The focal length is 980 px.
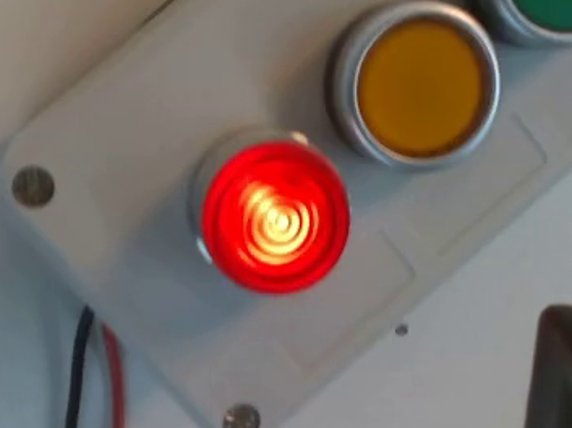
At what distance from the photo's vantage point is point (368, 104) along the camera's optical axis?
0.160 metres

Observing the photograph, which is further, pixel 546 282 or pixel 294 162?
pixel 546 282

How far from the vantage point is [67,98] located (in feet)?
0.531

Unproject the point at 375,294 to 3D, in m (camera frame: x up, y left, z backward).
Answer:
(-0.014, -0.016, -0.179)

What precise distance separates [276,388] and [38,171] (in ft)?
0.187

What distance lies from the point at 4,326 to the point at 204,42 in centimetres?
10.6

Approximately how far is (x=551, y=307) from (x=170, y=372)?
0.124 m

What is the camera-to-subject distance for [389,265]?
17.8 centimetres

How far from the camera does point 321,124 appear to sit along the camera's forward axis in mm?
169

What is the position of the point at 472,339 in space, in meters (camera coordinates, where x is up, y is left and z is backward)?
(-0.032, -0.048, -0.257)

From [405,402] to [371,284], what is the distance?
8.8 centimetres

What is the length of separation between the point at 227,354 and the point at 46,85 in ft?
0.292

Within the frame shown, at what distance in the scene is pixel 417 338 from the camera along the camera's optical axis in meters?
0.254

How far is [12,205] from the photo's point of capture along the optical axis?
16.3cm

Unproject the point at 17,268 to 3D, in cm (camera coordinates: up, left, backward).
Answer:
(-1.3, 6.4, -23.3)

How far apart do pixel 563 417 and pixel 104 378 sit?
0.513ft

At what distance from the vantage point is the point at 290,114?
0.168 meters

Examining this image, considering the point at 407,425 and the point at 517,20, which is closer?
the point at 517,20

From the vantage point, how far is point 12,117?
8.94 inches

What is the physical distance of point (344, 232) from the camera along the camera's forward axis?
15.8 centimetres
